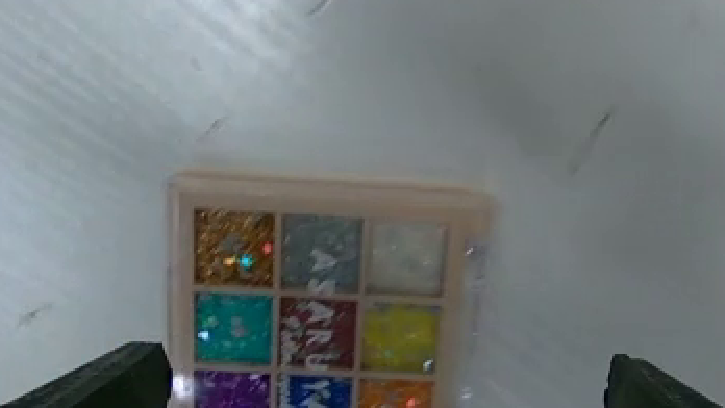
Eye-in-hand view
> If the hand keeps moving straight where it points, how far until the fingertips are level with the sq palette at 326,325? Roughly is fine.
Around 3 cm.
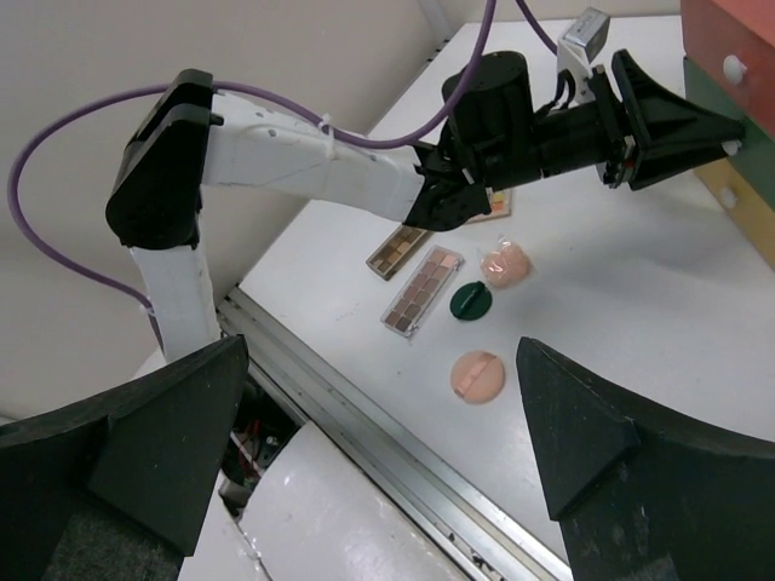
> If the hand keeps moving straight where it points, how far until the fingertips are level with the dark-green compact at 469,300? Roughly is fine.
Around 28 cm.
